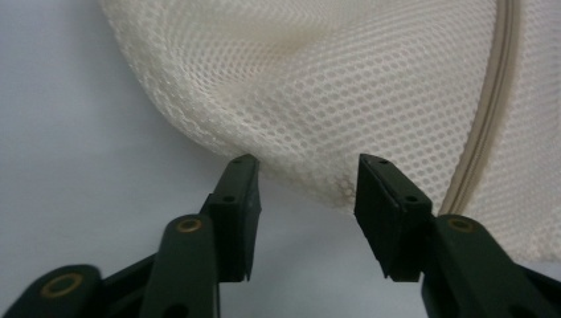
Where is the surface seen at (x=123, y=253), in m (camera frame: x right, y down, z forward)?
(-0.067, 0.040, 0.122)

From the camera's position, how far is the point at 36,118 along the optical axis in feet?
0.388

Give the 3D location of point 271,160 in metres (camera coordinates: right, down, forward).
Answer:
(-0.003, 0.001, 0.115)

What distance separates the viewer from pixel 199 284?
52 mm

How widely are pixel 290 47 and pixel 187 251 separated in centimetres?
12.3

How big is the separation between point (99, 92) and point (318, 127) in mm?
101

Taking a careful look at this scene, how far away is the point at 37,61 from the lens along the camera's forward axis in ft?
0.401

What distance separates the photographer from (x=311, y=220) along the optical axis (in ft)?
0.510

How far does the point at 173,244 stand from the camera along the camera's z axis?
0.062 m

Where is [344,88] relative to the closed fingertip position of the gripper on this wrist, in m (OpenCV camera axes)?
(0.018, -0.038, 0.009)

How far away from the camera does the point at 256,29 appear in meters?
0.141

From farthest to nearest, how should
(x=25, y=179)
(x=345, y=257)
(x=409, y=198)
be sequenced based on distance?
(x=345, y=257) > (x=25, y=179) > (x=409, y=198)

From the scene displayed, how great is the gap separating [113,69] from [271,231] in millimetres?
109

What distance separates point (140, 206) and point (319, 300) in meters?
0.097

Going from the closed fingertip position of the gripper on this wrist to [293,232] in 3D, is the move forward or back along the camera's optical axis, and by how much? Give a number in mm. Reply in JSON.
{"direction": "forward", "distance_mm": 35}

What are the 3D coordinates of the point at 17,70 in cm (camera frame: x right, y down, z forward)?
(-10.9, -3.7, 11.9)

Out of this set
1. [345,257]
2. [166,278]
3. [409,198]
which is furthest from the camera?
[345,257]

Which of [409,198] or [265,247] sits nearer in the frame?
[409,198]

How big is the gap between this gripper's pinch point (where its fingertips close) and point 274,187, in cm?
4.2

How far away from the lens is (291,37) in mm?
153

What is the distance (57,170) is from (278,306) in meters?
0.113

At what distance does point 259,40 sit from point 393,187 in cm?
10.2

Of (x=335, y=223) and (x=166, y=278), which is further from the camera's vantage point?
(x=335, y=223)

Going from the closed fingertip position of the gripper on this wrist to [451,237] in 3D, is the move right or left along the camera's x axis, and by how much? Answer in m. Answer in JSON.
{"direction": "right", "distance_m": 0.028}

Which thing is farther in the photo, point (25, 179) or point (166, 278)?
point (25, 179)

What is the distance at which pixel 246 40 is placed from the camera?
0.453ft

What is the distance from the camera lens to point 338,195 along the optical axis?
120mm
